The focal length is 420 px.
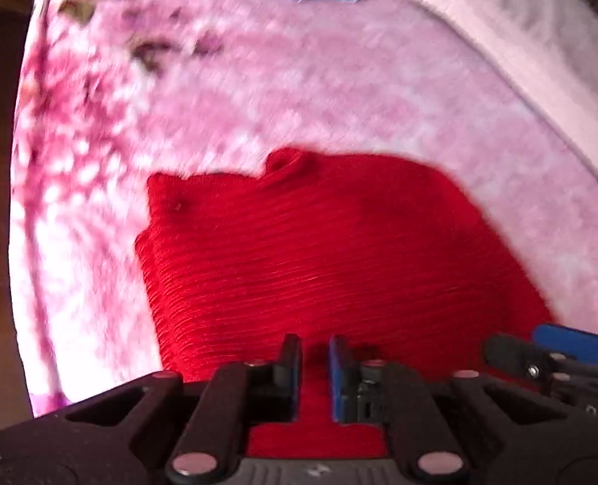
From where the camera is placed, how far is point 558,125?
21.89 inches

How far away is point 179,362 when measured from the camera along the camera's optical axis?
197 mm

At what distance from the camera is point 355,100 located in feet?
1.39

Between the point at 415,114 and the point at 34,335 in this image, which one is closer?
the point at 34,335

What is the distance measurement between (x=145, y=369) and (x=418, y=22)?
69.1cm

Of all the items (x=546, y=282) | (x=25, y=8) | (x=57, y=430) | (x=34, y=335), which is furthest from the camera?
(x=25, y=8)

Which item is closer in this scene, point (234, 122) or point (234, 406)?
point (234, 406)

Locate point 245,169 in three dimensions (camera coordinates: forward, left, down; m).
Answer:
(0.310, 0.040, -0.055)

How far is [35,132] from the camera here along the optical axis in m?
0.27

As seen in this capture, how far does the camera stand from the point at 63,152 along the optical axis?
270 millimetres

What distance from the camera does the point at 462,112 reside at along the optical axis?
0.49 meters

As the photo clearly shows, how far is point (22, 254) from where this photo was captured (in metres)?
0.23

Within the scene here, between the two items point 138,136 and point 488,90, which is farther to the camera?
point 488,90

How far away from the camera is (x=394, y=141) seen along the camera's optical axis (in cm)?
40.0

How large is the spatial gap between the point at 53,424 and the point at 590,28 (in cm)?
88.4

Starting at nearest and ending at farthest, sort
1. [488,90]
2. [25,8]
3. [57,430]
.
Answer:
1. [57,430]
2. [488,90]
3. [25,8]

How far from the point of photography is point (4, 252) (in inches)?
29.66

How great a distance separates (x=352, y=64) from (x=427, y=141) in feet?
0.45

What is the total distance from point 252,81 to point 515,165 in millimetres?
324

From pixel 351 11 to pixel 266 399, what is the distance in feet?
2.04

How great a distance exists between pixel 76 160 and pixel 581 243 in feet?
1.70

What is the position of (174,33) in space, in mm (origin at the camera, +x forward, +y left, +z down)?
(391, 133, -219)

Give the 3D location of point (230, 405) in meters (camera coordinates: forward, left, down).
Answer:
(0.083, 0.014, 0.034)
